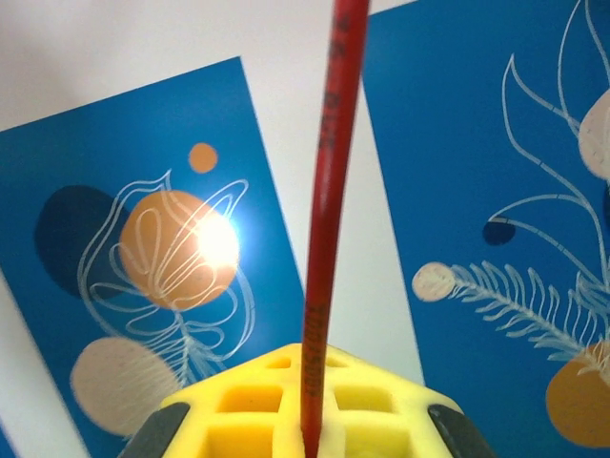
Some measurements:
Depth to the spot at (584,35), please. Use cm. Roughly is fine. Its depth is about 37 cm.
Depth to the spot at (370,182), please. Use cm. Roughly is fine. Its depth is about 43 cm.
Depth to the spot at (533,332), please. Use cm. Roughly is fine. Its depth is about 46 cm.
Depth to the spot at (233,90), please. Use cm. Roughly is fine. Its depth is about 42 cm.
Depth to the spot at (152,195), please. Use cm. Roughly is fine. Its depth is about 47 cm.
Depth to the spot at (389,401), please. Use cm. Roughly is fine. Its depth is about 7 cm.
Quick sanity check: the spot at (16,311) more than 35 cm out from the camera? Yep.
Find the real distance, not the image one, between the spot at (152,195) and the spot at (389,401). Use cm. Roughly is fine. Best guess: 45 cm.
